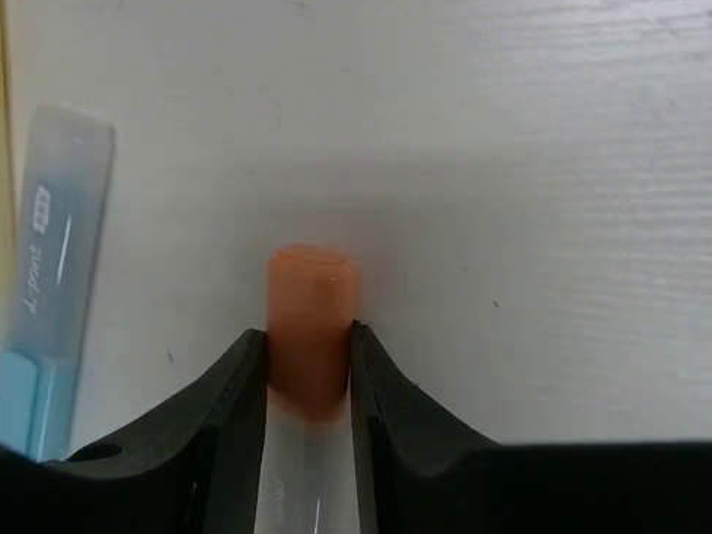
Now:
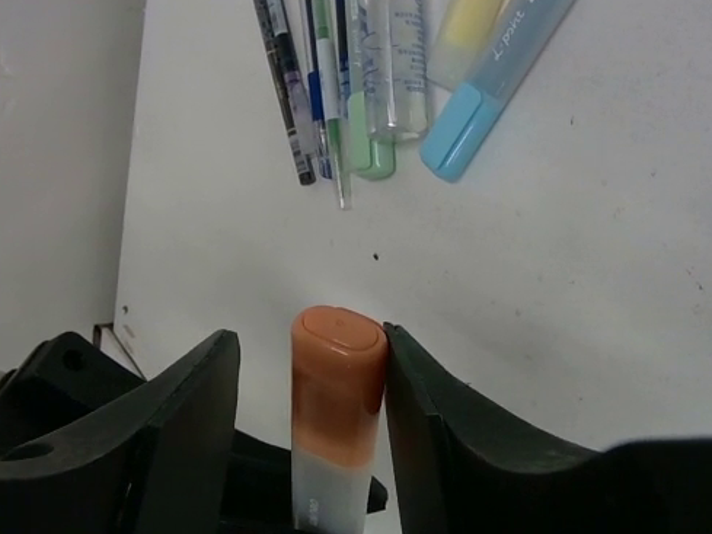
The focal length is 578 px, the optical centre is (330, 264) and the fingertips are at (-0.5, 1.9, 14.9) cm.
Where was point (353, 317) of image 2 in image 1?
out of view
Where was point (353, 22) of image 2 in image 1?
out of view
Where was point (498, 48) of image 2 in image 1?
[29, 297]
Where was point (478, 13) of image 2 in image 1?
out of view
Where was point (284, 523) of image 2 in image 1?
out of view
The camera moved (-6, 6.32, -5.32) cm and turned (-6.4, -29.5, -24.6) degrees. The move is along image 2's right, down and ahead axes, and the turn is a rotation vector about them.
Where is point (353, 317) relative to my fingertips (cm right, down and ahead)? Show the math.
In image 1: out of view, so can't triangulate
Depth: about 14.4 cm
Right of the camera = (x - centre x) * depth / focal length = (353 - 330) * 14.4 / 578 = 0.6 cm
Down from the camera = (y - centre y) * depth / focal length = (317 - 264) * 14.4 / 578 = 1.3 cm
From the fingertips = (right, down, depth) - fingertips = (0.6, 1.3, 14.4) - (-0.5, 1.9, 14.9) = (1.1, -0.6, -0.5) cm
Is that point where the fingertips would close? yes
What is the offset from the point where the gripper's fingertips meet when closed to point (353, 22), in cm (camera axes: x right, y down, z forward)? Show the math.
In image 1: out of view, so can't triangulate
Depth: about 30.8 cm
Right of the camera = (x - centre x) * depth / focal length = (353 - 330) * 30.8 / 578 = 1.2 cm
Down from the camera = (y - centre y) * depth / focal length = (22 - 264) * 30.8 / 578 = -12.9 cm
From the fingertips = (right, down, depth) - fingertips = (1.2, -12.9, 30.8) - (-0.5, 1.9, 14.9) = (1.7, -14.8, 15.9) cm
Is that point where the fingertips would close? no
